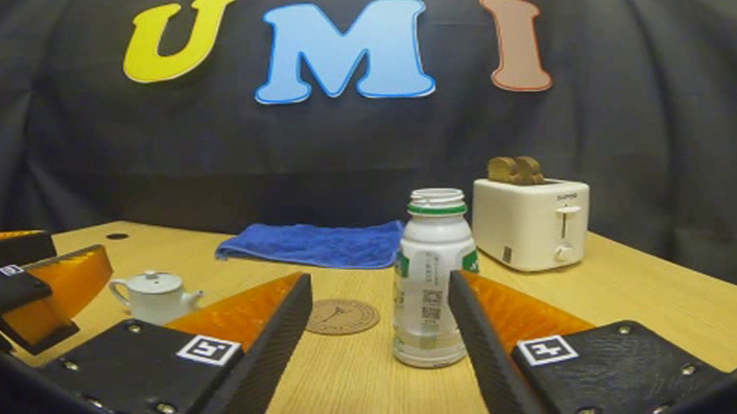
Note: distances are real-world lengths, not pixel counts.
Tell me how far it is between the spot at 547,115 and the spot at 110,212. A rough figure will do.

approx 1.11 m

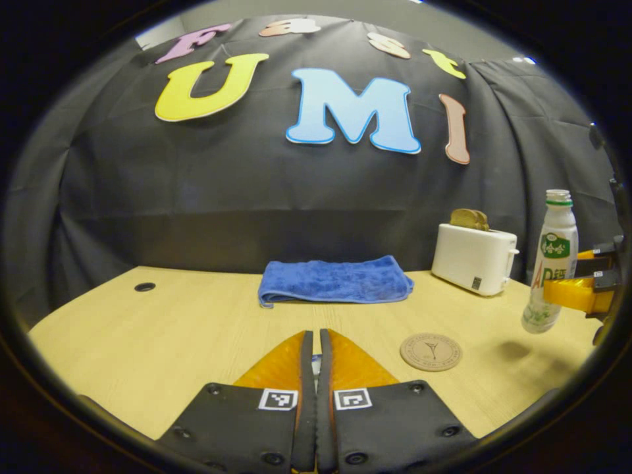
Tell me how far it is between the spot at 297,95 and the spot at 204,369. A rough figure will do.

approx 0.73 m

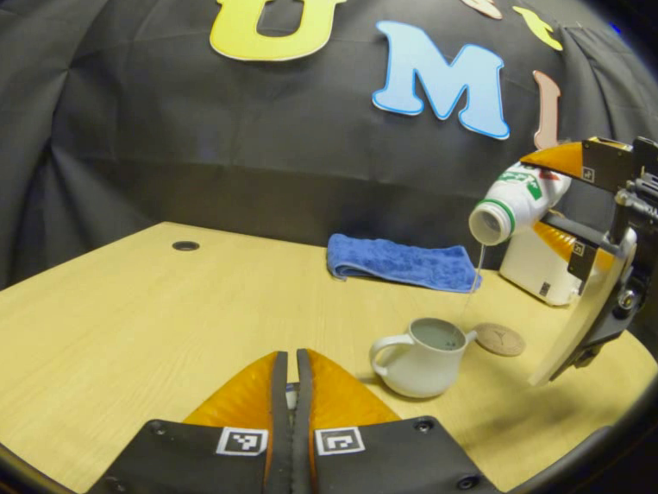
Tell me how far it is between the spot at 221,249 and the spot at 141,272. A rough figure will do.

approx 0.21 m

